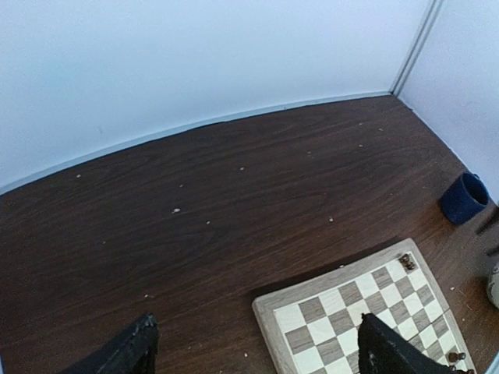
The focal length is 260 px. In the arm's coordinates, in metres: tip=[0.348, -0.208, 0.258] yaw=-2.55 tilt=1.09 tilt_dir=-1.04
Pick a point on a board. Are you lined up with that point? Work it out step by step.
Board: pixel (309, 319)
Where the gripper would land if it went straight down: (236, 357)
Error right in the image ~ 0.089 m
Error up in the image ~ 0.047 m
Image right, in the arm's axes = (cos(yaw), sin(yaw)) = (cos(-2.55), sin(-2.55)) = (-0.830, -0.558)
Image up, in the arm's axes = (-sin(yaw), cos(yaw)) = (0.558, -0.830)
Move = error right * image right + error up * image up = 0.089 * (-0.830, -0.558) + 0.047 * (0.558, -0.830) = (-0.048, -0.089) m
New position = tip + move = (0.348, -0.208) + (-0.048, -0.089) = (0.300, -0.297) m
Length of the move = sqrt((-0.048)**2 + (-0.089)**2) = 0.101 m
Lined up (within 0.02 m)? 0.101 >= 0.02, so no
